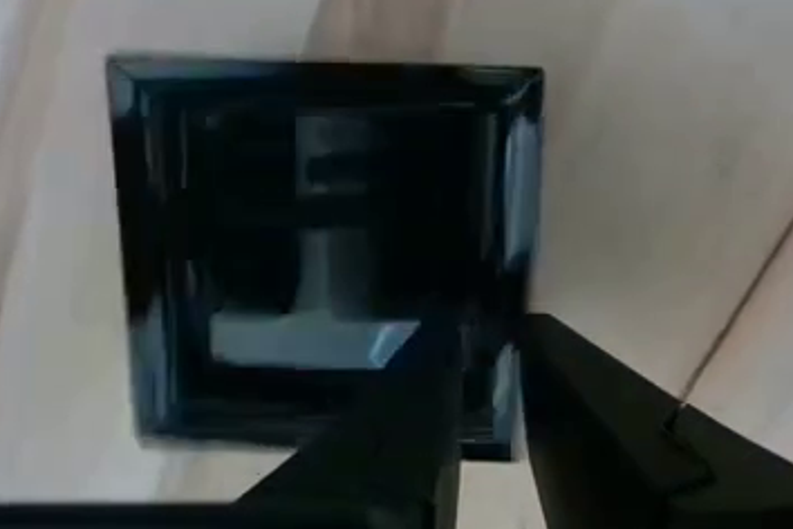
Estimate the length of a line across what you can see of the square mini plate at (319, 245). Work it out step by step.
Physical span ≈ 6.7 cm
Edge pixels: (122, 249), (530, 263)
Apparent span = √((530 - 122)² + (263 - 249)²) = 408 px
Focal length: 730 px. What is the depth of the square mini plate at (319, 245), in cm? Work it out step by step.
Distance from the camera = focal length × physical span / apparent span = 730 × 6.7 / 408 = 12.0 cm
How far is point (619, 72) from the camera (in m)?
0.11
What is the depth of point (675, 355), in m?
0.12
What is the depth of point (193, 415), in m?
0.12
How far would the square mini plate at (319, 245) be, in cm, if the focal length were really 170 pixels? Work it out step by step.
Distance from the camera = focal length × physical span / apparent span = 170 × 6.7 / 408 = 2.8 cm
